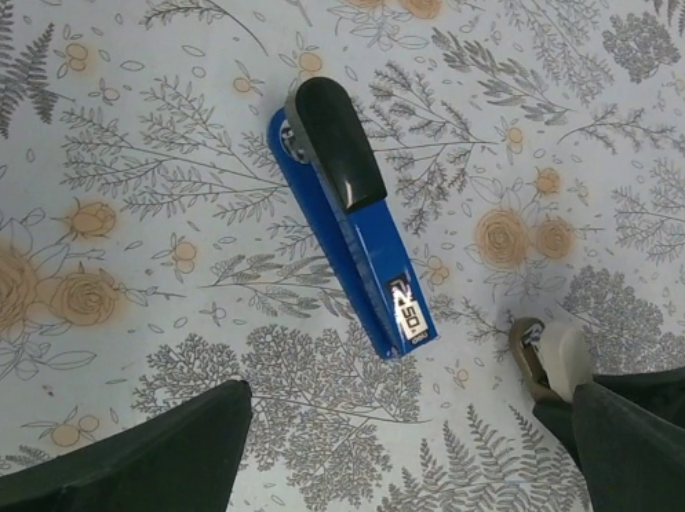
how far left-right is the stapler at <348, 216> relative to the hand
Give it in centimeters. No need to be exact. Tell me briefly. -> 3 cm left, approximately.
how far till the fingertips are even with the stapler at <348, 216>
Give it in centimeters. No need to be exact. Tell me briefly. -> Something like 13 cm.
